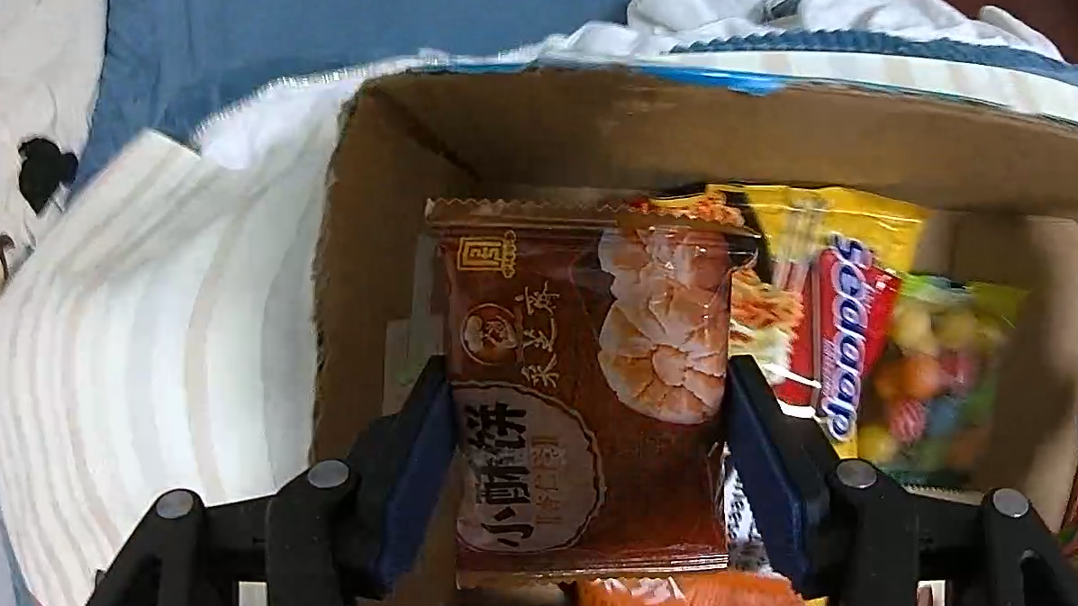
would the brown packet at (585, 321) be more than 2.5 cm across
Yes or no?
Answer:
yes
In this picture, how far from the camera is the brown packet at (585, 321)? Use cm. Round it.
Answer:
10 cm
